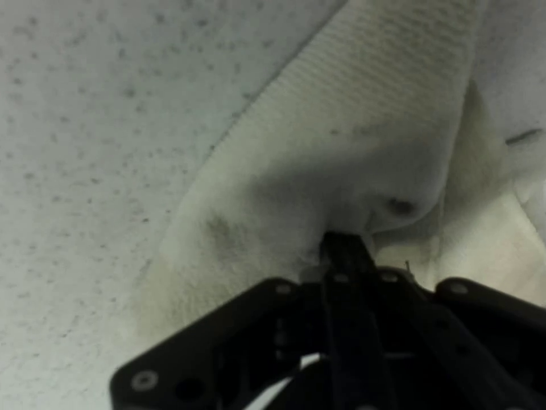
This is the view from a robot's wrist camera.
the surface at <140, 121> depth from viewpoint (inches): 4.6
lens-to-surface at <279, 158> distance (inches): 5.2
straight-line distance the surface at <141, 171> to the surface at <368, 259> (inches): 3.1
farther from viewpoint the surface at <99, 347> vs the surface at <482, 47>: surface at <99, 347>
measured depth of the surface at <141, 171> (inches): 5.1
